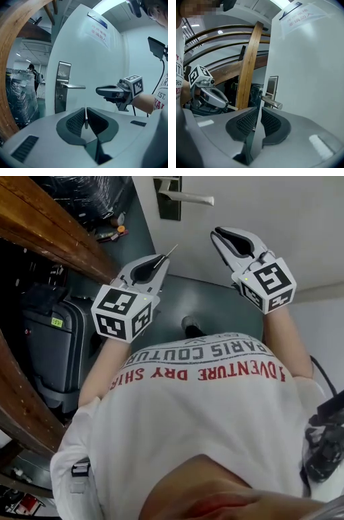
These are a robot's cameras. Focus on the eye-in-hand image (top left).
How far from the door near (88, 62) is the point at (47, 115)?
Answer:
46.1 cm
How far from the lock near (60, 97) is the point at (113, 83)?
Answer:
54.6 cm
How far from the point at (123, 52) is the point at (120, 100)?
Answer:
84.2 cm
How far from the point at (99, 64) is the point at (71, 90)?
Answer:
30.0 cm
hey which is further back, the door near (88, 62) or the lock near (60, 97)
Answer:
The door
